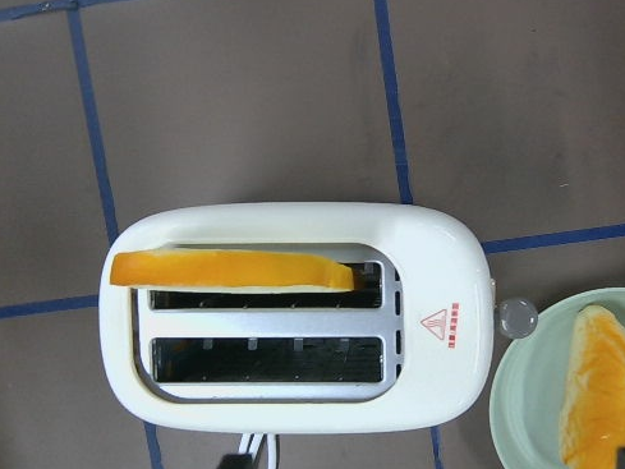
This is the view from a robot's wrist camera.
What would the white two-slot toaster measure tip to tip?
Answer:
about 0.217 metres
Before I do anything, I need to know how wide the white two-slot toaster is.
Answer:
about 0.127 metres
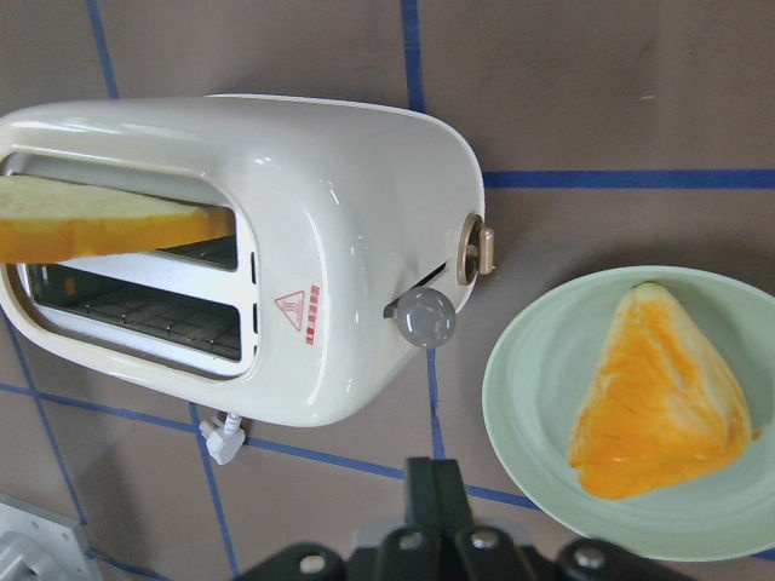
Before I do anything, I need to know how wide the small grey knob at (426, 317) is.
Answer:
about 0.024 metres
